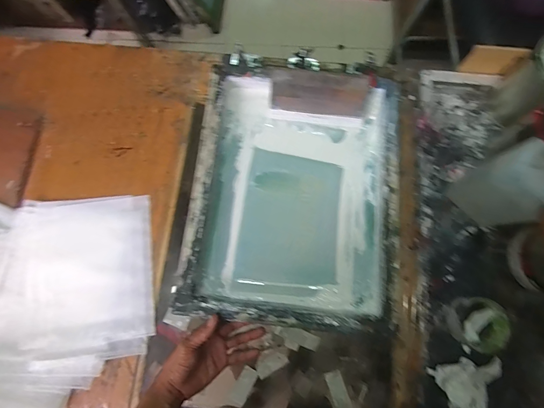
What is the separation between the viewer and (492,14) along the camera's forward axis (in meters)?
0.760

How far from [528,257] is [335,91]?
1.386ft

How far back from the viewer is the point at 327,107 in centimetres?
59.6

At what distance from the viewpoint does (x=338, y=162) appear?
1.920 feet

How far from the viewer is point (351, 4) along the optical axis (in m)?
1.781

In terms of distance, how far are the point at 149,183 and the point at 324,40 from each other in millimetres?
1655

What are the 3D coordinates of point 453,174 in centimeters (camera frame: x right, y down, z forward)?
(34.8, -5.6, 56.7)

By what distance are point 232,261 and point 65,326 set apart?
299 millimetres

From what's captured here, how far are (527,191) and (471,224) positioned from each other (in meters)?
0.184

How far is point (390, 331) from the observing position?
1.515 ft

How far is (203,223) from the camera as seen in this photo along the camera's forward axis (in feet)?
1.741

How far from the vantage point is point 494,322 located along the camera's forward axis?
1.650 feet

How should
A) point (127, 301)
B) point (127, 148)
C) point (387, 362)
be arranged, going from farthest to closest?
point (127, 148) → point (127, 301) → point (387, 362)

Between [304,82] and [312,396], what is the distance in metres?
0.553

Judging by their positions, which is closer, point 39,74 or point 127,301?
point 127,301

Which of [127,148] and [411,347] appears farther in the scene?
[127,148]

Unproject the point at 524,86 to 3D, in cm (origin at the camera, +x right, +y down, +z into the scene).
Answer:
(44.6, -20.7, 51.4)

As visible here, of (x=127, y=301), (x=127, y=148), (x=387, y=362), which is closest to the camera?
(x=387, y=362)

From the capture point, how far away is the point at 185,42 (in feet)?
5.571

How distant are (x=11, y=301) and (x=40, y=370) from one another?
0.136 meters

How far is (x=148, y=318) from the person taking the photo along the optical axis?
562 millimetres

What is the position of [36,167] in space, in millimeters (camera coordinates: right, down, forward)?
(-442, -70, 619)

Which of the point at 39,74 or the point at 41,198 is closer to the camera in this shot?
the point at 41,198
